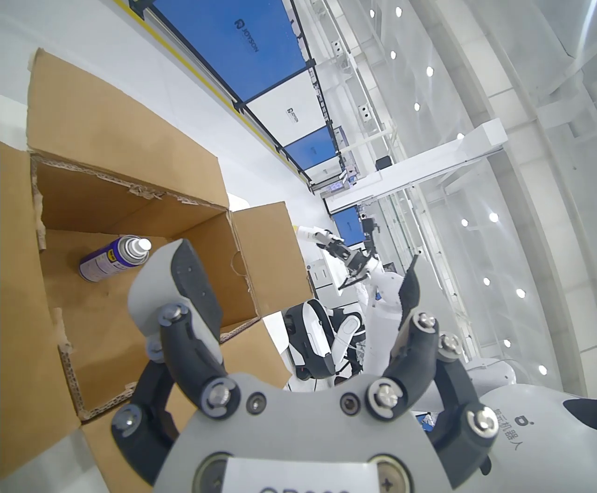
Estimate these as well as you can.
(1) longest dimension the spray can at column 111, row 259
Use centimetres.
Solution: 11.1
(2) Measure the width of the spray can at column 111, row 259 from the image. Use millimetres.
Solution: 43
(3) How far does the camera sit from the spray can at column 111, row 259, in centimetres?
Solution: 28.9
